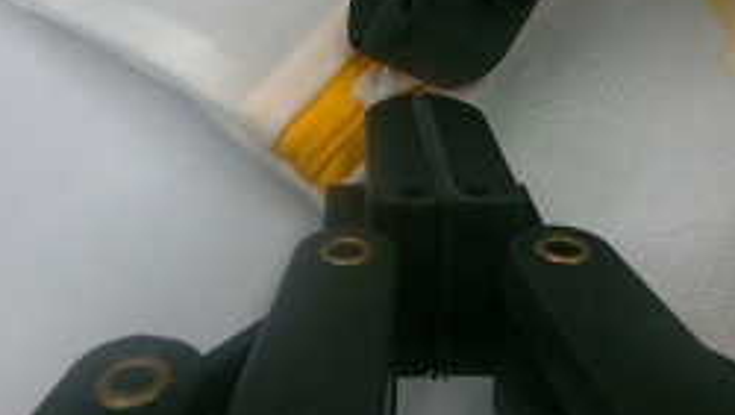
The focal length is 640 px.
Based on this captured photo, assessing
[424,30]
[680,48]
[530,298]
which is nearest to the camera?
[530,298]

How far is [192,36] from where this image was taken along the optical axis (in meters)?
0.122

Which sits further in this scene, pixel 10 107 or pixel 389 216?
pixel 10 107

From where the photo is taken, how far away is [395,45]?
0.335ft

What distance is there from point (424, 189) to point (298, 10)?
6.7 centimetres

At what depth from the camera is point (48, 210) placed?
11.7 centimetres

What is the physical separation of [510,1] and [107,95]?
0.080 metres

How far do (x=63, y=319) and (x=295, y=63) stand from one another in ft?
0.193

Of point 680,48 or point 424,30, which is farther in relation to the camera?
point 680,48

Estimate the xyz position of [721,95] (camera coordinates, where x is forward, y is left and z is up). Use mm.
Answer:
(116, -66, 21)

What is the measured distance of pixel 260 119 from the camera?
0.111 metres

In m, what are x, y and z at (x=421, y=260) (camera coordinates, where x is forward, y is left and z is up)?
(0.068, -0.006, -0.006)

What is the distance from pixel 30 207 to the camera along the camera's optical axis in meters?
0.117

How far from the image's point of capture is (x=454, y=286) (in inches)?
2.71

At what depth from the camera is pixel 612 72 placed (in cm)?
12.0

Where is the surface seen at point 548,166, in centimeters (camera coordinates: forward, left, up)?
(11.3, -3.2, 0.7)

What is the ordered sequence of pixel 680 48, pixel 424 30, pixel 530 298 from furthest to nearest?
1. pixel 680 48
2. pixel 424 30
3. pixel 530 298

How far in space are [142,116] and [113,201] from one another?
0.72 inches

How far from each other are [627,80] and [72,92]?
10.9cm

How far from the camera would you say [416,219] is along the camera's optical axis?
0.067 meters

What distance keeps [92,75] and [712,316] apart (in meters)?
0.122

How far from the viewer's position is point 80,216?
116 mm
